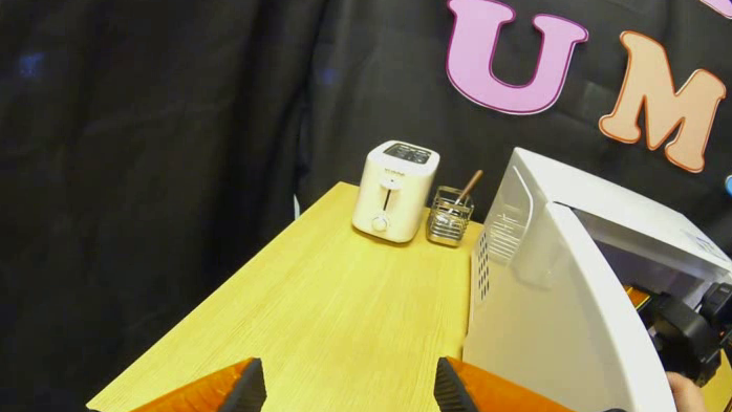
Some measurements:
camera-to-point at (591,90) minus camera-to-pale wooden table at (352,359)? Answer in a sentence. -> Along the viewing axis, the point at (591,90) lies beyond the pale wooden table at (352,359) by 9.4 inches.
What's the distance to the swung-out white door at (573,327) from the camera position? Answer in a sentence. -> From the viewpoint of this photo, the swung-out white door at (573,327) is 7.2 inches away.
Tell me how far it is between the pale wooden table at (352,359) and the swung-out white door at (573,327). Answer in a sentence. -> The pale wooden table at (352,359) and the swung-out white door at (573,327) sit about 10.1 inches from each other.
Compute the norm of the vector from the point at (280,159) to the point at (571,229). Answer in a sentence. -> The straight-line distance between the point at (280,159) and the point at (571,229) is 29.1 inches.
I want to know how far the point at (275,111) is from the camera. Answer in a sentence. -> Looking through the camera, the point at (275,111) is about 29.4 inches away.
